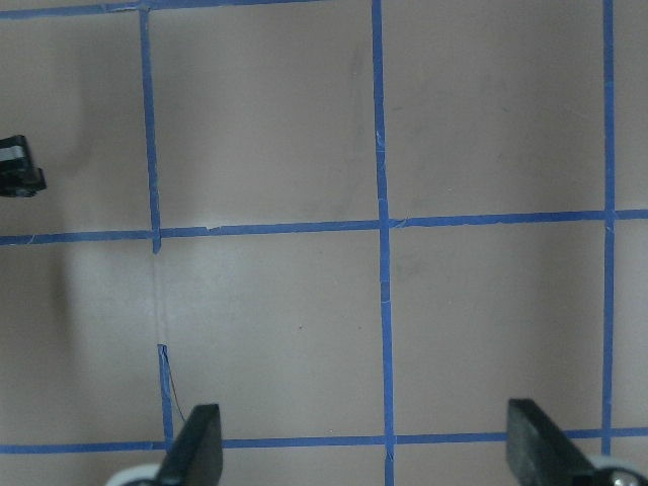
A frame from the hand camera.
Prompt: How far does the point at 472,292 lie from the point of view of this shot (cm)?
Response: 50.8 centimetres

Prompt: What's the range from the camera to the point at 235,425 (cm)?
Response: 52.7 centimetres

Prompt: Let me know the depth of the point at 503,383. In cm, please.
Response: 51.5 centimetres

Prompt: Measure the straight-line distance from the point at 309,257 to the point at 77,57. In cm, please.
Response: 32.5 centimetres

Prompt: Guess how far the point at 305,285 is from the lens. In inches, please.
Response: 20.2 inches

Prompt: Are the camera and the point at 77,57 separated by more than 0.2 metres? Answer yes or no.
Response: Yes

